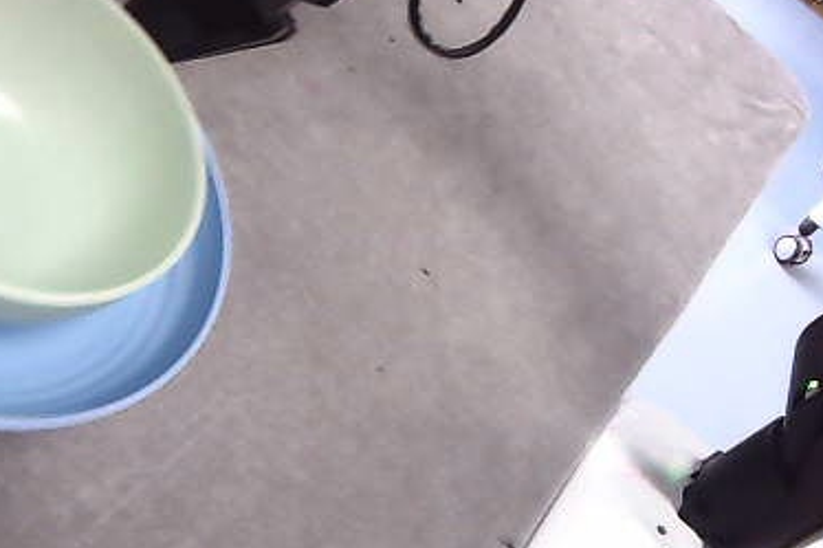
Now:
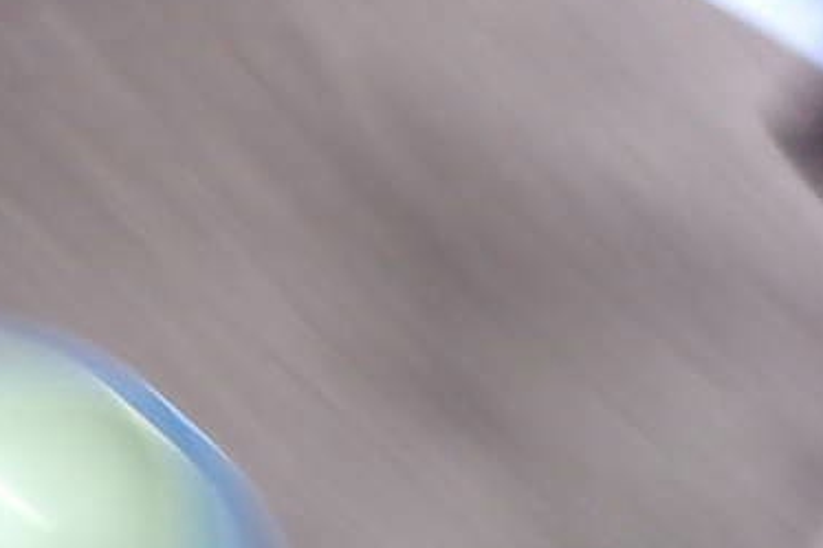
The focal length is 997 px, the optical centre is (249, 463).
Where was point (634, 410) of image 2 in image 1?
[426, 254]
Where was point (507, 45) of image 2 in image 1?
out of view
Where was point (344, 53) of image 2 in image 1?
out of view
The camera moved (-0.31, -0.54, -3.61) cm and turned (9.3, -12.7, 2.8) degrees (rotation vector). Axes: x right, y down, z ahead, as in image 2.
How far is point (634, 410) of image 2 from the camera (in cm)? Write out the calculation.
Match in image 1: (426, 254)
Lens distortion: small
With the camera's turn undone = (426, 254) rotated by (-9.3, 12.7, -2.8) degrees = (654, 397)
Disparity in x = 654 − 634 = 20 px
Pixels from centre = 654 − 249 = 405 px
Depth = (focal length × move right − pixels from centre × move ahead) ÷ disparity = (997 × (-0.31) − 405 × (-3.61)) ÷ 20 = (-309.07 − (-1462.05)) ÷ 20 = 1152.98 ÷ 20 = 57.6 cm
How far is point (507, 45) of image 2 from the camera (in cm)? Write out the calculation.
Match in image 1: out of view, so can't triangulate
Estimated depth ≈ 78.6 cm
